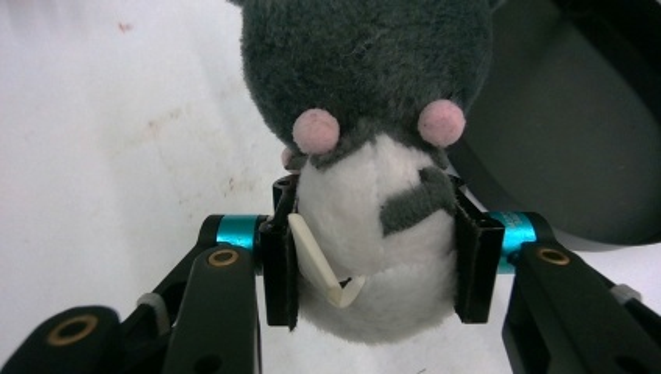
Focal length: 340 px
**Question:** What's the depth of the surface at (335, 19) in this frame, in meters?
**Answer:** About 0.066 meters.

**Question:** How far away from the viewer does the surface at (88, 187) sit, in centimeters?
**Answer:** It's roughly 21.7 centimeters from the lens.

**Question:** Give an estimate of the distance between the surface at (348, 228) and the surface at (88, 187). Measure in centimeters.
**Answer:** Around 21.5 centimeters.

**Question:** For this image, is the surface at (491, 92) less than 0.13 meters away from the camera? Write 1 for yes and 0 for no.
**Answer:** 0

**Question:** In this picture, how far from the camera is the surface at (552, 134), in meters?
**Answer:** Depth: 0.212 meters.

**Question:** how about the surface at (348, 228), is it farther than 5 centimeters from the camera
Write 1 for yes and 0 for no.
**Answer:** 1

